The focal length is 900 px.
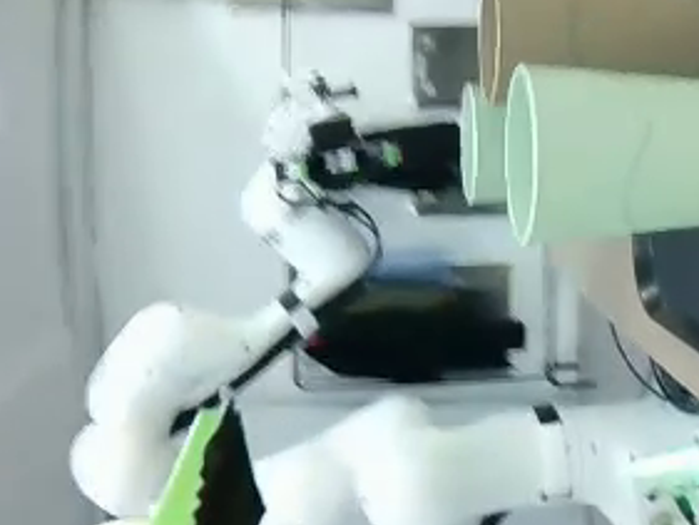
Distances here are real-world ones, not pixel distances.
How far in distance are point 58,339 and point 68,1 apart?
5.266 ft

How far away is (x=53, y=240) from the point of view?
13.237 ft

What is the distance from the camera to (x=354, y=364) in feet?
13.921

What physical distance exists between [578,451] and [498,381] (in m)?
3.397

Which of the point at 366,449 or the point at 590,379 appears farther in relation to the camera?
the point at 590,379

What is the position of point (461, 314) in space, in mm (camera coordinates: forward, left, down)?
(4207, -519, 248)

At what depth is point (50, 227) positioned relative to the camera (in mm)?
3997

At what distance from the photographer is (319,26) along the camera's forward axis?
4328mm

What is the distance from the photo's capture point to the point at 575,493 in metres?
0.962

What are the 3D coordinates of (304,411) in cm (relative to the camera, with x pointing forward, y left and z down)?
(436.6, 22.6, 72.6)

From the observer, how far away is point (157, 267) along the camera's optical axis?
4493mm

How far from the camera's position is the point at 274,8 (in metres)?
4.331

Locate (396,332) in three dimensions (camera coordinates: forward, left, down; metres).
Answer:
(4.223, -0.216, 0.327)

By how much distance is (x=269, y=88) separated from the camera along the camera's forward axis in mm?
4370

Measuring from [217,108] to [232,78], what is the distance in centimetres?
16.4

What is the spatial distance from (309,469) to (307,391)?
11.207 ft

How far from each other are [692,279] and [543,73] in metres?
0.273

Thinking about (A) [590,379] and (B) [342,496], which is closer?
(B) [342,496]

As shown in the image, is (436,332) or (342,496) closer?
(342,496)

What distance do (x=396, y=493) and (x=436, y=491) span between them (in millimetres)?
41

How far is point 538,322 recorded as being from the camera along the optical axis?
426.8cm
